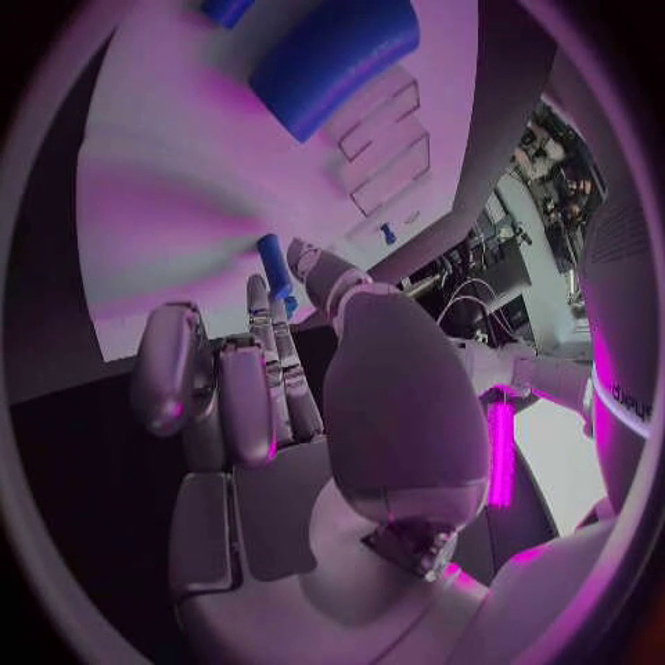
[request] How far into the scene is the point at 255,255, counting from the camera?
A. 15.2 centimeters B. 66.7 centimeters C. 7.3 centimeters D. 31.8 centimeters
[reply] A
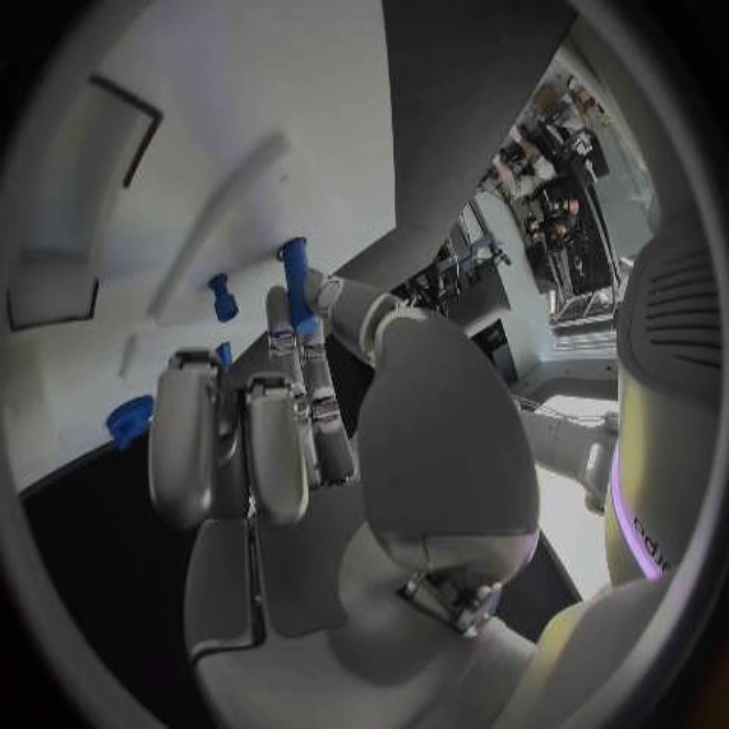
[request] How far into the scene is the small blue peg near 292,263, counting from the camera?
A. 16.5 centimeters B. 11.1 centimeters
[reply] B
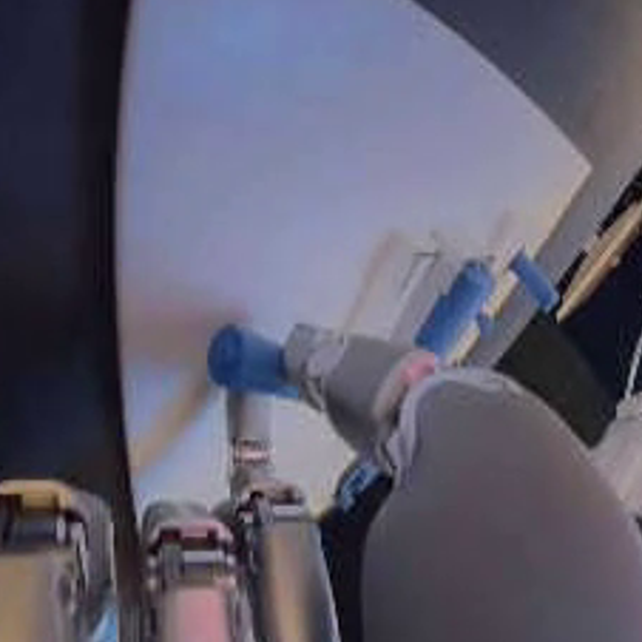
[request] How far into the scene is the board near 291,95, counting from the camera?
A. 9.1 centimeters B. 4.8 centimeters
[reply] A
